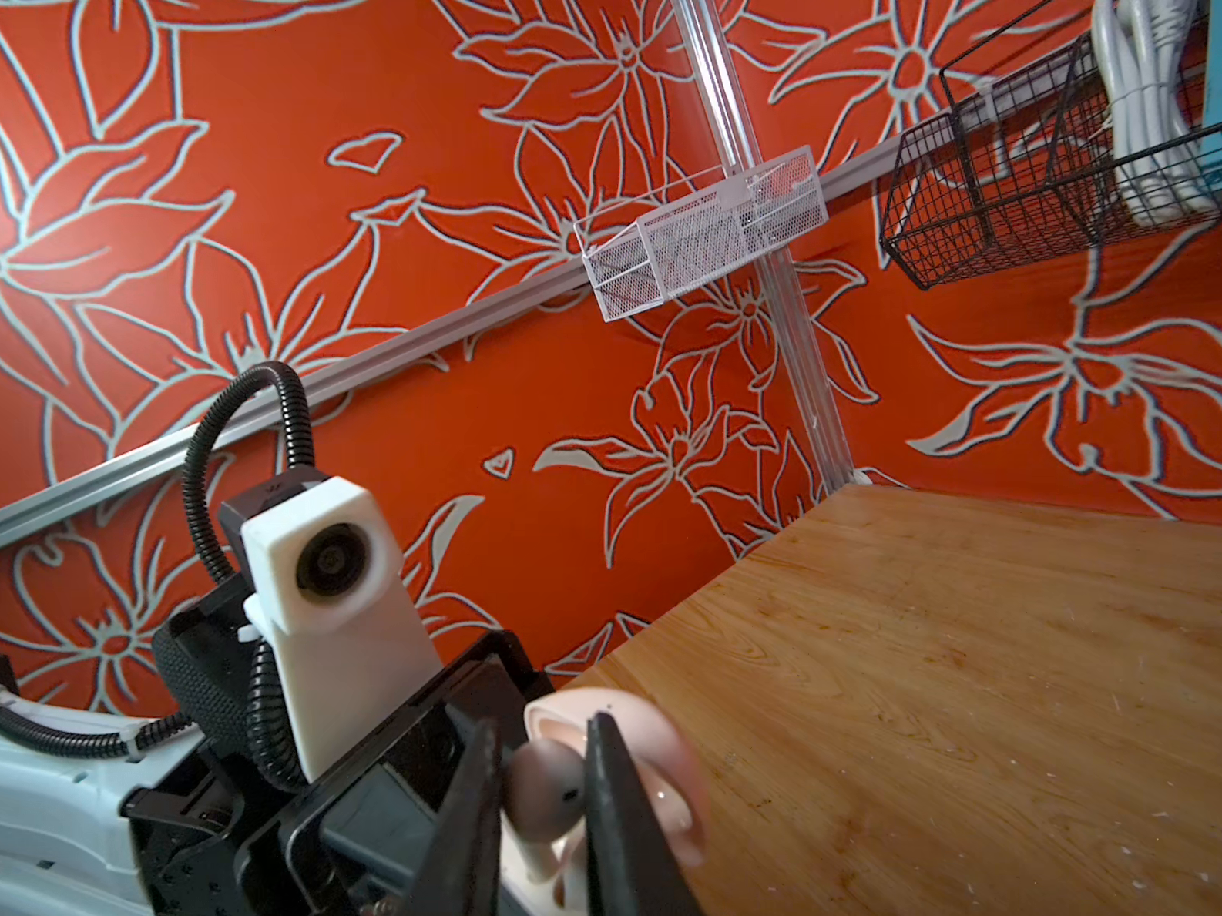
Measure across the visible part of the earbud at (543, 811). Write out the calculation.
Real size ≈ 2.5 cm
Endpoints: (542, 739), (545, 879)
Apparent size = √((545 - 542)² + (879 - 739)²) = 140 px
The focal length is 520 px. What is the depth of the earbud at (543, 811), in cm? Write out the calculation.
Distance = focal length × real size / apparent size = 520 × 2.5 / 140 = 9.3 cm
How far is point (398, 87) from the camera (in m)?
0.588
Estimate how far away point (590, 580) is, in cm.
70.3
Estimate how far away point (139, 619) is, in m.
0.524
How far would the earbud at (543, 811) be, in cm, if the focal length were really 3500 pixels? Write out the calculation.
Distance = focal length × real size / apparent size = 3500 × 2.5 / 140 = 62.5 cm
